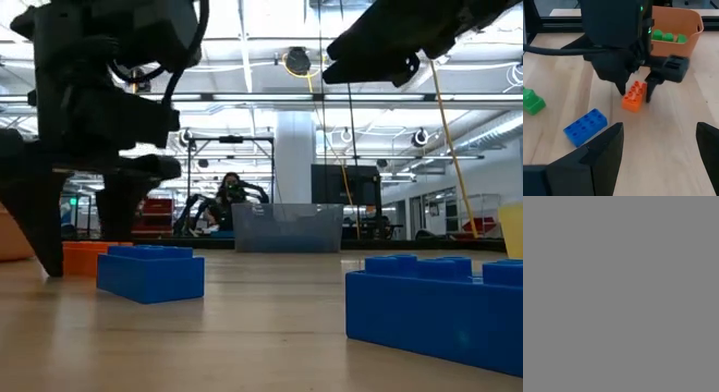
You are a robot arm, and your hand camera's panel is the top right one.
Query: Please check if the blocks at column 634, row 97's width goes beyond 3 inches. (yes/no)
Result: no
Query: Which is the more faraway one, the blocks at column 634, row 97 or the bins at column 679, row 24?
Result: the bins
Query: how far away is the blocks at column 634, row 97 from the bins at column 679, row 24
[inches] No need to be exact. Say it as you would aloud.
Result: twelve inches
